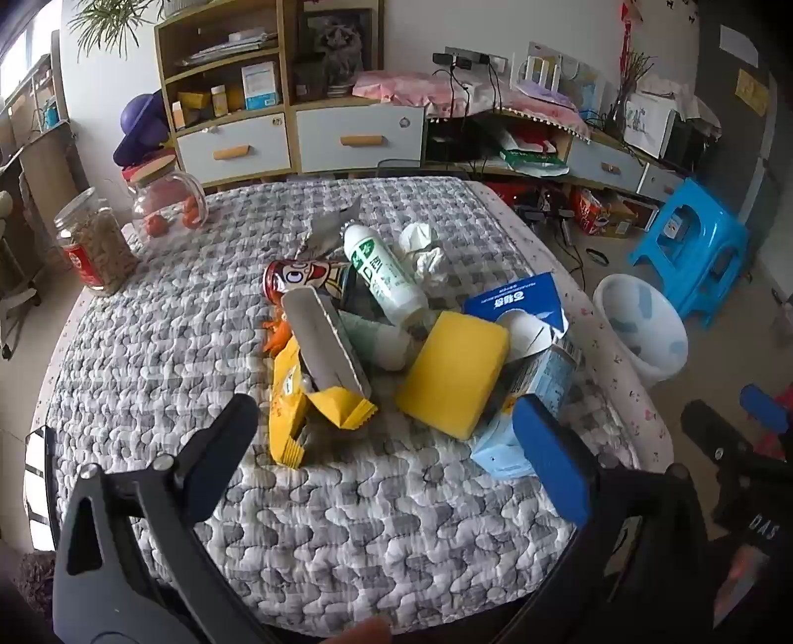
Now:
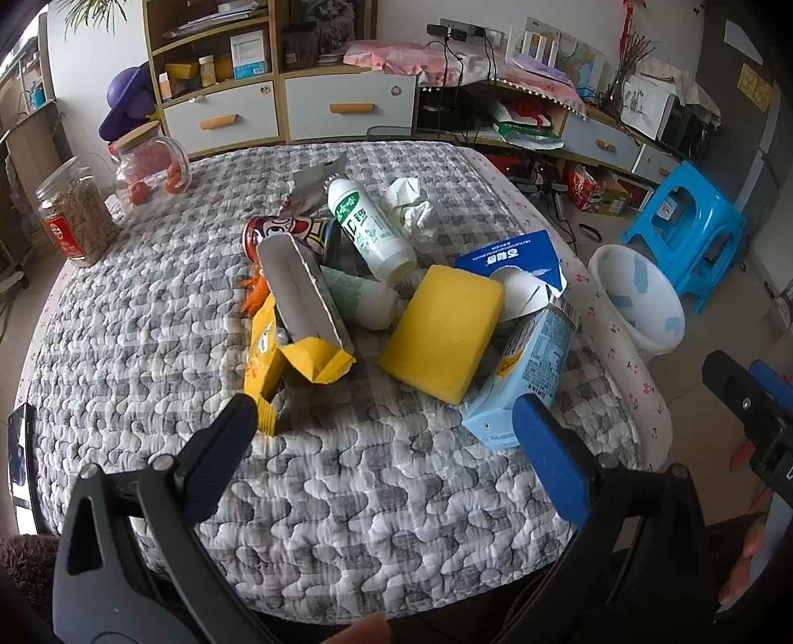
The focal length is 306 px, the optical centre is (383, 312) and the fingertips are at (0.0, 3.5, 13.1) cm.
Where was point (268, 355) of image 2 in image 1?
[293, 397]
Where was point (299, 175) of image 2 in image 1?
[314, 218]
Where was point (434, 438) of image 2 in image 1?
[445, 469]
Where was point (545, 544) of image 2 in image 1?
[548, 564]
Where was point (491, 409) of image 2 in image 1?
[497, 444]
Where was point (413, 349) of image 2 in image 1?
[426, 389]
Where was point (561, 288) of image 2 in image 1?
[563, 329]
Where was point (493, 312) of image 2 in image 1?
[499, 354]
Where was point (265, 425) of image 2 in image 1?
[291, 460]
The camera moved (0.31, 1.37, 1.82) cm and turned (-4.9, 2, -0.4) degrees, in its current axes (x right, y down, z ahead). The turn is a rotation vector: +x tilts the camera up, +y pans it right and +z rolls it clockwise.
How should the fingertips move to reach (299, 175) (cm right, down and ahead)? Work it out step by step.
Match in image 1: (314, 218)
Lens distortion: too large to triangulate
Depth ≈ 24.5 cm
Right of the camera ≈ -7.5 cm
Down from the camera ≈ -12.2 cm
Offset = (right, down, depth) - fingertips = (-7.5, -12.2, 24.5) - (0.0, 3.5, 13.1) = (-7.5, -15.7, 11.4) cm
Between the fingers? no
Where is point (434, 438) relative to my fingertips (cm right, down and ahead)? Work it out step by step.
Match in image 1: (445, 469)
Lens distortion: too large to triangulate
Depth ≈ 19.5 cm
Right of the camera ≈ 3.5 cm
Down from the camera ≈ 8.6 cm
Offset = (right, down, depth) - fingertips = (3.5, 8.6, 19.5) - (0.0, 3.5, 13.1) = (3.5, 5.1, 6.4) cm
Between the fingers? no
